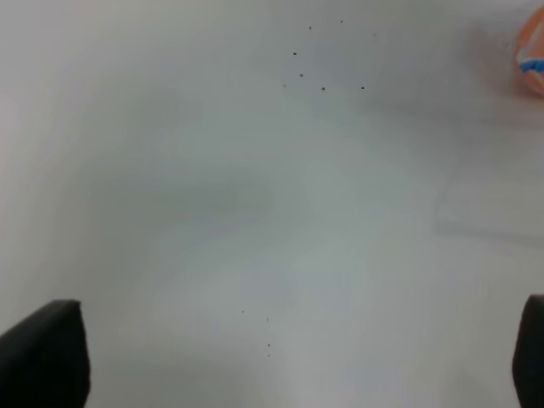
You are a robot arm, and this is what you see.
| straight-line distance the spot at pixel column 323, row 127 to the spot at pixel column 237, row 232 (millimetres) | 120 |
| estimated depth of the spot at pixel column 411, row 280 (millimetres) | 414 |
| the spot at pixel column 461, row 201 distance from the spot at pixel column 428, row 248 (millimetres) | 52 |
